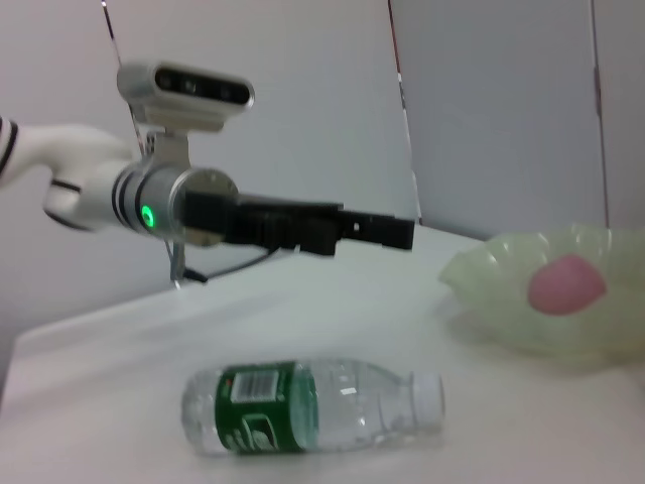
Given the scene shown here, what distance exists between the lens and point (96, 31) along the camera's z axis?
0.799m

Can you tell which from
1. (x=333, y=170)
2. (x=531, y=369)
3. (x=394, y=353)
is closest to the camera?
(x=531, y=369)

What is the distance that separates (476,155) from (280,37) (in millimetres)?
326

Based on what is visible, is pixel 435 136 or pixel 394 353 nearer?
pixel 394 353

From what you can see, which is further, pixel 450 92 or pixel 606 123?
pixel 450 92

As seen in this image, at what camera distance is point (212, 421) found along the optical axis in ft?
1.386

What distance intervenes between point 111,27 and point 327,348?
1.720ft

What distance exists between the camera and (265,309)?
723mm

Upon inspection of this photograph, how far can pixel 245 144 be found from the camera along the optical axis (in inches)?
35.05

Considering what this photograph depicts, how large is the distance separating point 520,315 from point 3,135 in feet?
1.406

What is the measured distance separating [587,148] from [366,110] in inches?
15.28

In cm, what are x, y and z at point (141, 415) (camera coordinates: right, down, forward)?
(-15.8, 14.5, 51.7)

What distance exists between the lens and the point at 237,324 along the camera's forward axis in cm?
69.0

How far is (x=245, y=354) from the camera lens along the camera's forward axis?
0.603 metres

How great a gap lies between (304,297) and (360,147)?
1.030 ft

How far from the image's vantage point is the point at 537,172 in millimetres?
709

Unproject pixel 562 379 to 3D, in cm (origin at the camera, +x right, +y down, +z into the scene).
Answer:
(17.3, 10.1, 45.7)

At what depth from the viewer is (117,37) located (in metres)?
0.808

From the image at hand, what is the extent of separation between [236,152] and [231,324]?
0.298m

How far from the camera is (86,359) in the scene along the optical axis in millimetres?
667

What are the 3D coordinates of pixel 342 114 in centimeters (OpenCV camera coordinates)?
(2.0, -19.7, 93.0)

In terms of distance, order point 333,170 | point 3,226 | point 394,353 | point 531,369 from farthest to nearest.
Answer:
point 333,170, point 3,226, point 394,353, point 531,369

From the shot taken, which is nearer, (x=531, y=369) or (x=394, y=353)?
(x=531, y=369)
